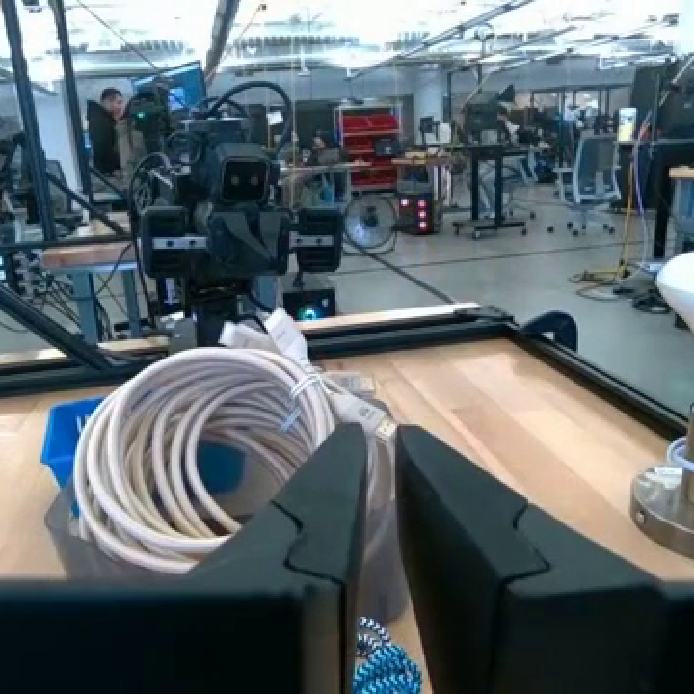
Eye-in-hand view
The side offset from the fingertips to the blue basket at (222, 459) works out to 7.2 centimetres left.
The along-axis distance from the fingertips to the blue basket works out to 23.1 centimetres.
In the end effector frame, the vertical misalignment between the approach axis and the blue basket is 14.1 centimetres down.
